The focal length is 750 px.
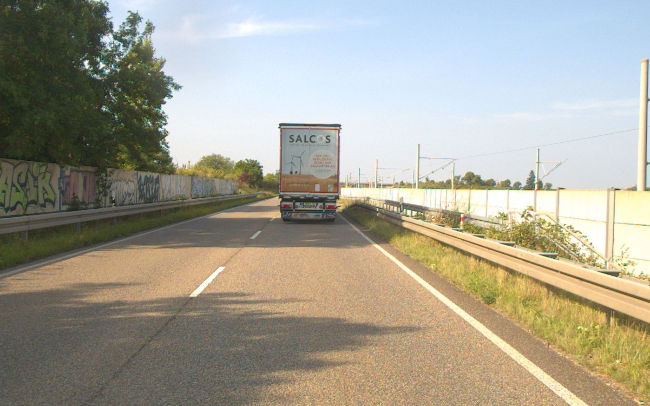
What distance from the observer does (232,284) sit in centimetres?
1165

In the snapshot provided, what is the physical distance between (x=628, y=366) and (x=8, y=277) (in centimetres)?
967

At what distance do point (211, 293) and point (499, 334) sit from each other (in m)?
4.34

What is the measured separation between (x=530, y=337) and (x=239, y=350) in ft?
9.86

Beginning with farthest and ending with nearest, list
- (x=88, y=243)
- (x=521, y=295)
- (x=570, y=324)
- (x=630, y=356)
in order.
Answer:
1. (x=88, y=243)
2. (x=521, y=295)
3. (x=570, y=324)
4. (x=630, y=356)

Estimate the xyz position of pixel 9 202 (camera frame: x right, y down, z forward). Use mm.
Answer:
(-9292, -12, 22013)

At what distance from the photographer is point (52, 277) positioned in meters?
12.3

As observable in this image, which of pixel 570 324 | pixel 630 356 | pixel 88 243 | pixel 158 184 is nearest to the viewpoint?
pixel 630 356

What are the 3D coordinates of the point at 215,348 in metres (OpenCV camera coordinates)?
(-1.04, 1.32, 7.15)

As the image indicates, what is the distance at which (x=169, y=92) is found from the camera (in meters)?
31.0

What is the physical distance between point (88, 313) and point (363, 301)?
3.59 meters

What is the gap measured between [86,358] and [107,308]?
111 inches

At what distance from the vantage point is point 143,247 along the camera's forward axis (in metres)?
18.5

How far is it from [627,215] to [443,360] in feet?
62.0

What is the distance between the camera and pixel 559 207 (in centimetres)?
2913

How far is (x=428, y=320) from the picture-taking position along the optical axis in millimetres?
8802

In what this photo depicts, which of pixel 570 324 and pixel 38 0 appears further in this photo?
pixel 38 0

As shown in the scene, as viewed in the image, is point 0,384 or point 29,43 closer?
point 0,384

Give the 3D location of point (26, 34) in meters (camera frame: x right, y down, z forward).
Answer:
(-8.28, -4.45, 20.65)

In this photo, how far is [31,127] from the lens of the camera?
20418 millimetres

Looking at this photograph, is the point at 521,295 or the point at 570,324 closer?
the point at 570,324

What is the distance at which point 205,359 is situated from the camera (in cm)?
662

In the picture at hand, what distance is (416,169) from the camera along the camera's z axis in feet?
261
